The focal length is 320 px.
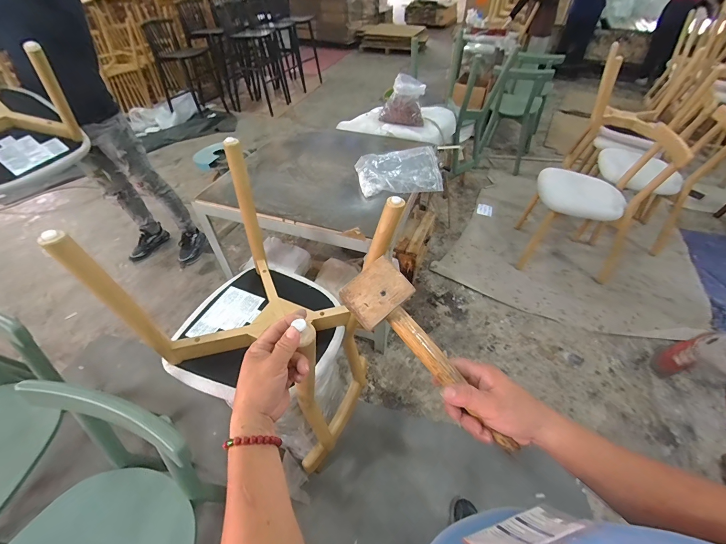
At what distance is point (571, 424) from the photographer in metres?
0.35

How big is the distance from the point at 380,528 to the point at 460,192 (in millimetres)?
2305

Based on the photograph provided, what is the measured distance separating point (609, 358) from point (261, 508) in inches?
70.25

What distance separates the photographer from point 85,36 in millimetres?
1334

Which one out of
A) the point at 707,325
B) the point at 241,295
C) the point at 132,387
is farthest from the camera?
the point at 707,325

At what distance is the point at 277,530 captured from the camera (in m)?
0.30

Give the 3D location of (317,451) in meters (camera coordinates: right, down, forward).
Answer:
(-0.136, 0.534, 0.951)

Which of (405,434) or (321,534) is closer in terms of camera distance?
(321,534)

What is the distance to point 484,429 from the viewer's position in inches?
14.76

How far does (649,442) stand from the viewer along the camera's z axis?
1.25 m

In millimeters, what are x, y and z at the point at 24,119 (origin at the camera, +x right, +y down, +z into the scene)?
(-1301, -589, 1231)

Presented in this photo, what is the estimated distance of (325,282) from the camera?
5.215ft

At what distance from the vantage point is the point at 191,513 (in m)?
0.76

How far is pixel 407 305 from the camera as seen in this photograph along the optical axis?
1801 millimetres

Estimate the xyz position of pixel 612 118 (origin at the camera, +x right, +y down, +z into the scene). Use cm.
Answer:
(169.8, -104.8, 217.8)

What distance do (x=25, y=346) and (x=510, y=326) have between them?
1862 mm

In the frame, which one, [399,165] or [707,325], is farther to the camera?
[707,325]

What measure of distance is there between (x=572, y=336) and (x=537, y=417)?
157.8cm

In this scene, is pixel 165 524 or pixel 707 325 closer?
pixel 165 524

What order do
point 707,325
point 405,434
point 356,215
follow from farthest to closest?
point 707,325 → point 405,434 → point 356,215

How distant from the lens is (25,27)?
1231 millimetres

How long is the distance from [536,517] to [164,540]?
81.7 cm

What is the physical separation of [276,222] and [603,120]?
2.33 metres
